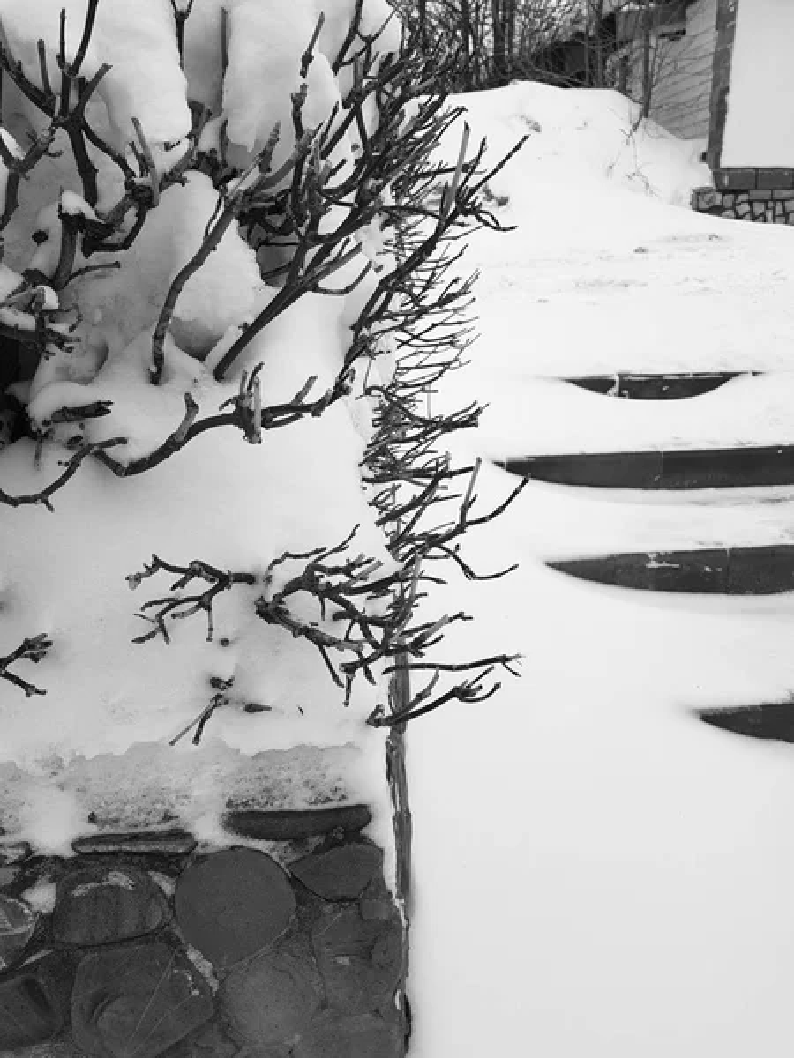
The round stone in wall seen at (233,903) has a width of 0.20 meters.
